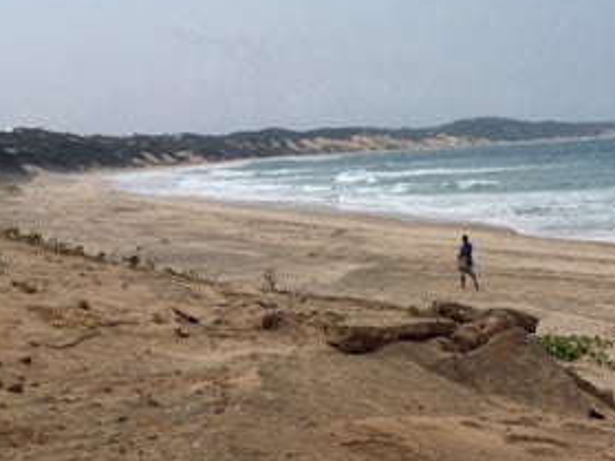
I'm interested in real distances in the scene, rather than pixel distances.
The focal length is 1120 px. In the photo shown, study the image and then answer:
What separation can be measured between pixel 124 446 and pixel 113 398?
39.8 inches

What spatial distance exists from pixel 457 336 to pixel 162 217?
96.3ft

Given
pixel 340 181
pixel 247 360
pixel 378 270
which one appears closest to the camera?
pixel 247 360

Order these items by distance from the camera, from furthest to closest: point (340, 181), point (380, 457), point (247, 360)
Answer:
point (340, 181)
point (247, 360)
point (380, 457)

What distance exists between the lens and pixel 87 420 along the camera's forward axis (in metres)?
7.12

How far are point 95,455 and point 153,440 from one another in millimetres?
396

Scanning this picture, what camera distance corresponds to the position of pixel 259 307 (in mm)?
11416

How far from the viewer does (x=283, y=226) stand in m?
35.2

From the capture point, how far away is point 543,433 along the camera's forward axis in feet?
26.1

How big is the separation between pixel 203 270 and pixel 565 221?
17.4 meters

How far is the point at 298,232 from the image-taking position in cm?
3280

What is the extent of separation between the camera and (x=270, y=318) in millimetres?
10227

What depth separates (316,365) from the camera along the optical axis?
27.8 feet

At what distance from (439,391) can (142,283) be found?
479 centimetres

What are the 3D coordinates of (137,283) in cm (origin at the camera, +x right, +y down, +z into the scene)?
(-180, 56, 1238)

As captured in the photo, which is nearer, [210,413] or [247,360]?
[210,413]

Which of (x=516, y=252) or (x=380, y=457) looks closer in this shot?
(x=380, y=457)

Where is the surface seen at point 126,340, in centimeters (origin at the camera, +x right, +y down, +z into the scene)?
(-144, 88, 935)

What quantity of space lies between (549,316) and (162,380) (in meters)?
9.66

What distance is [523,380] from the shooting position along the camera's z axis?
29.7 feet

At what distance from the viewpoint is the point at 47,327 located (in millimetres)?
9436

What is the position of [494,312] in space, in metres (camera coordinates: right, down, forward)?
(1.71, 0.75, 10.21)

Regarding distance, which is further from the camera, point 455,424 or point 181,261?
point 181,261
